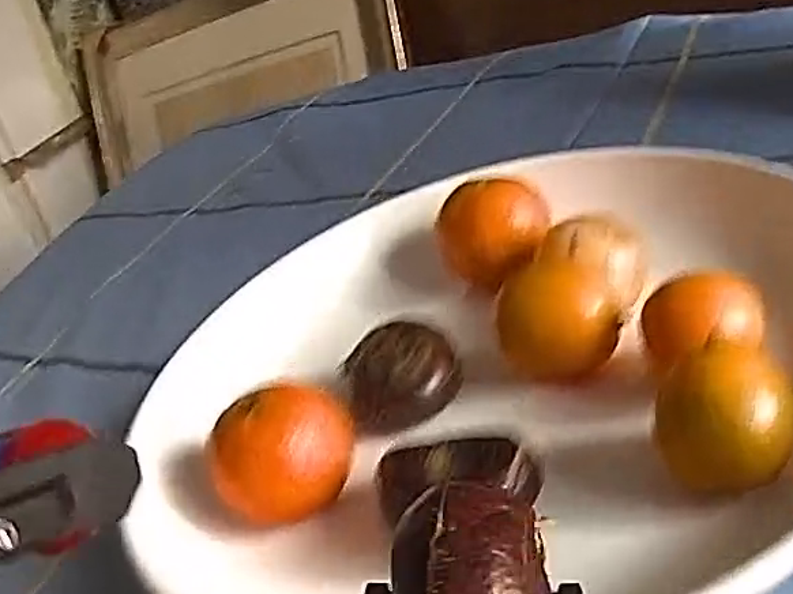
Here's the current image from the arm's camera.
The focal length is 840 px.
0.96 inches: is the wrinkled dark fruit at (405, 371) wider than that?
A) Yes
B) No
A

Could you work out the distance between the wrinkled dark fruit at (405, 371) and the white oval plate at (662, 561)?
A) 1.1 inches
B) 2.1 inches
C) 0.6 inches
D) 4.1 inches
D

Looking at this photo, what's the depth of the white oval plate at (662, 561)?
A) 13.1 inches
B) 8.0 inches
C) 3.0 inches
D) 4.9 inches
B

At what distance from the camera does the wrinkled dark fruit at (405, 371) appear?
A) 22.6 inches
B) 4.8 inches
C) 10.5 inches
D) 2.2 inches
C

